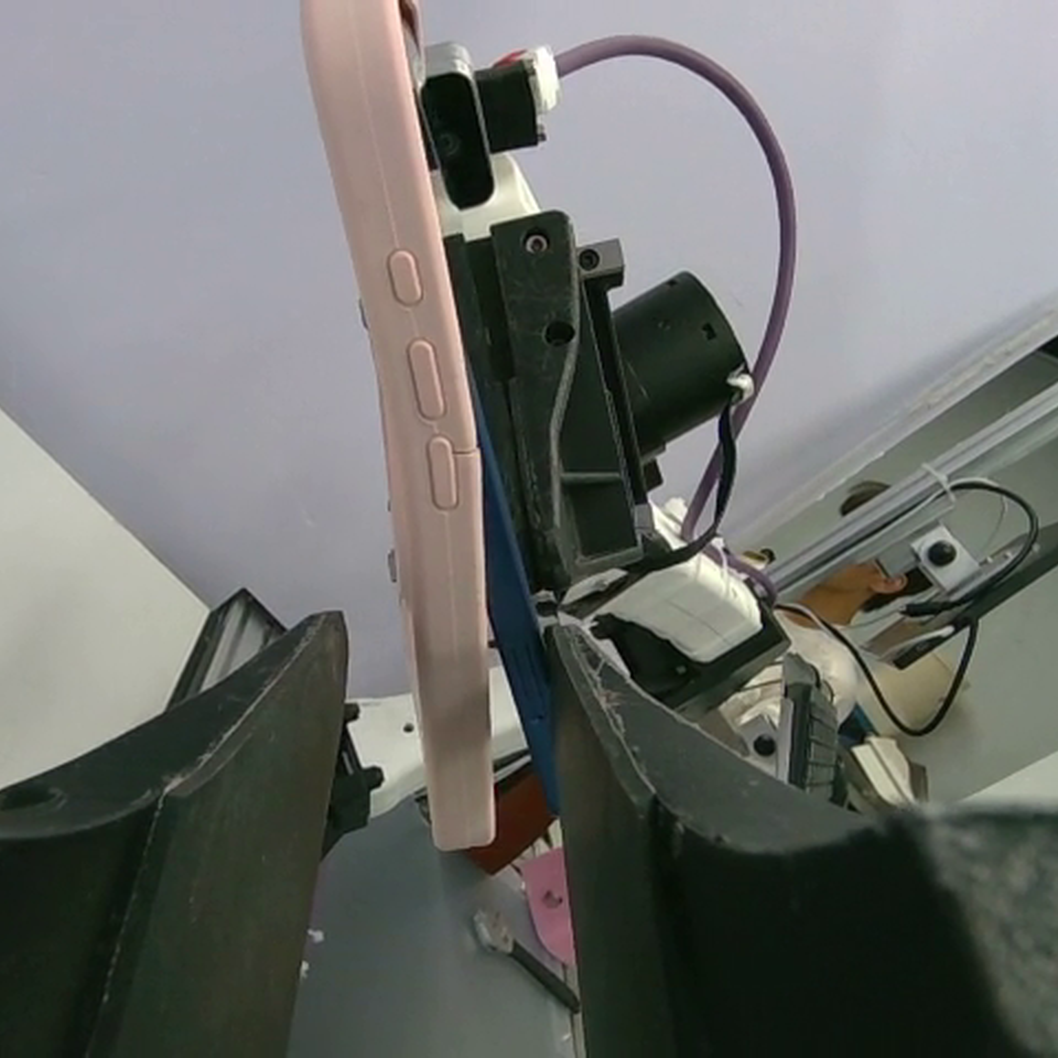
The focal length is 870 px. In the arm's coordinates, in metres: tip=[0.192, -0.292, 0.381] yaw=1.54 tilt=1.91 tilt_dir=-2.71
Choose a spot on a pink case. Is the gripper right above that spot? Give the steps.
Pink case: at (435, 441)
Spot straight below the gripper: (442, 638)
Offset right in the image ≈ -0.029 m
Offset up in the image ≈ -0.014 m (measured parallel to the ground, though from here the point appears above the landing spot)
Image right, in the arm's axes = (cos(yaw), sin(yaw)) = (cos(1.54), sin(1.54)) = (0.031, 1.000)
Image up, in the arm's axes = (-sin(yaw), cos(yaw)) = (-1.000, 0.031)
Move = offset right * image right + offset up * image up = -0.029 * (0.031, 1.000) + (-0.014) * (-1.000, 0.031) = (0.013, -0.029) m
Target = tip + move = (0.192, -0.292) + (0.013, -0.029) = (0.205, -0.321) m
Distance to move = sqrt(0.013^2 + (-0.029)^2) = 0.032 m
Lined up (within 0.02 m)? 0.032 >= 0.02, so no
